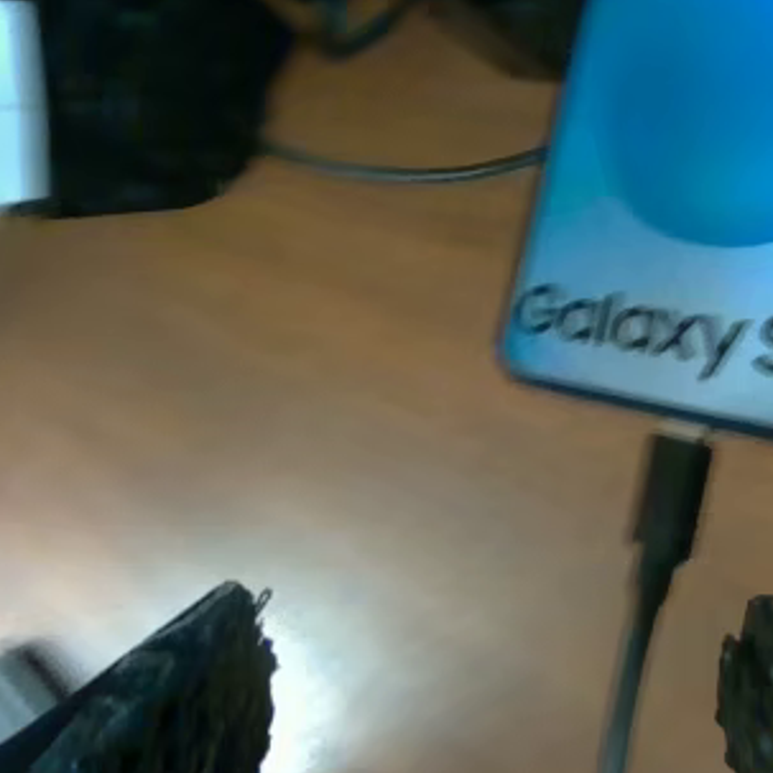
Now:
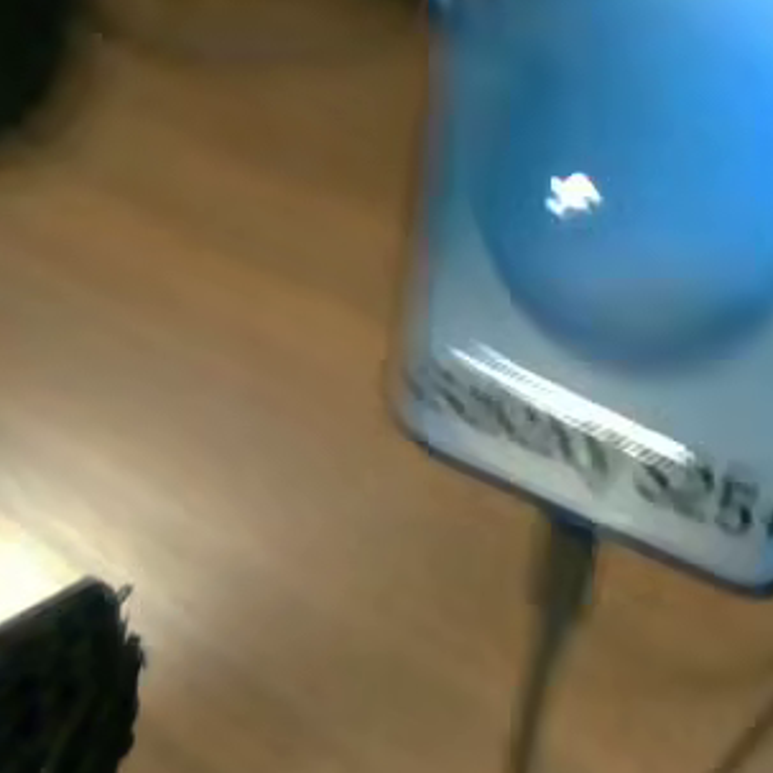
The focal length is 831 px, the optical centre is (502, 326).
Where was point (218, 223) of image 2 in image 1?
[430, 302]
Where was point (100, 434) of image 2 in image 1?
[332, 511]
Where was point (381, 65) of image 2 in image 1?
hidden
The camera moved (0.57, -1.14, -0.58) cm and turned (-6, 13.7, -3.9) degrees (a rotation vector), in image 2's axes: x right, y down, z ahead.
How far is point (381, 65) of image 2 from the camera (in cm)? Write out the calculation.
In image 1: hidden, so can't triangulate
Depth by eye ≈ 42.4 cm
